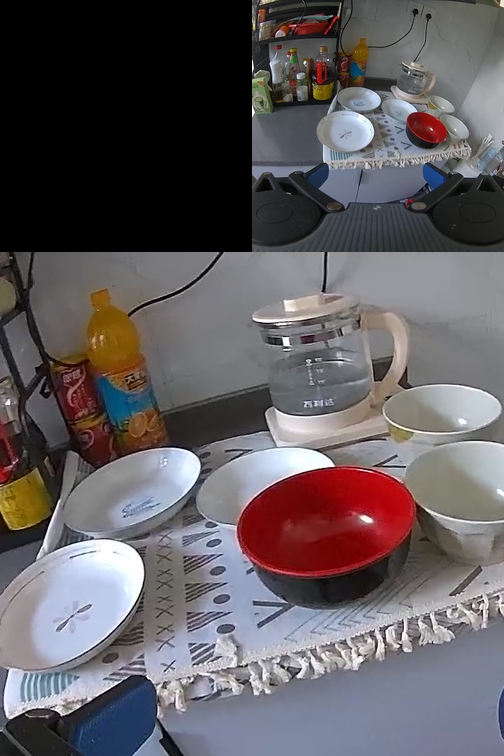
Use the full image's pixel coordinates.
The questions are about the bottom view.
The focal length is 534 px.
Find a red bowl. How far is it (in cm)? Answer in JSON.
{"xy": [327, 534], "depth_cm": 54.3}
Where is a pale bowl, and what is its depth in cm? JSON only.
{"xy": [481, 500], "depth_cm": 56.8}
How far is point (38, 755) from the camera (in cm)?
7.1
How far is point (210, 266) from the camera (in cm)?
71.3
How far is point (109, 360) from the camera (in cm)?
68.4
